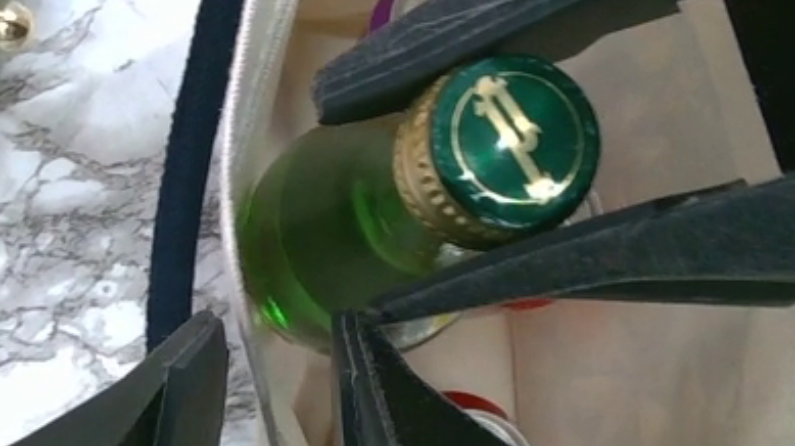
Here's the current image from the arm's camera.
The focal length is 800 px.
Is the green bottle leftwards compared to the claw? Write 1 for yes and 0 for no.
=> 0
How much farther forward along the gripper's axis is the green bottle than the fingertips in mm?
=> 10 mm
